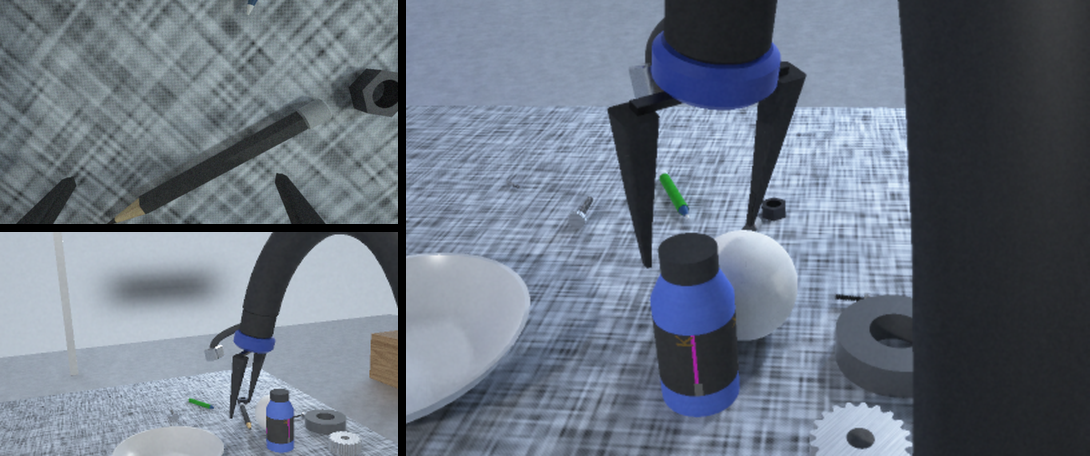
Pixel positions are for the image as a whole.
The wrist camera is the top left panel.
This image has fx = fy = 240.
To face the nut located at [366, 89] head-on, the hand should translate 3.2 inches right and 1.3 inches up.
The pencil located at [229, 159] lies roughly 1.1 inches from the fingertips.
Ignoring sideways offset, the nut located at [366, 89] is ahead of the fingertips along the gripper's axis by 0.8 inches.
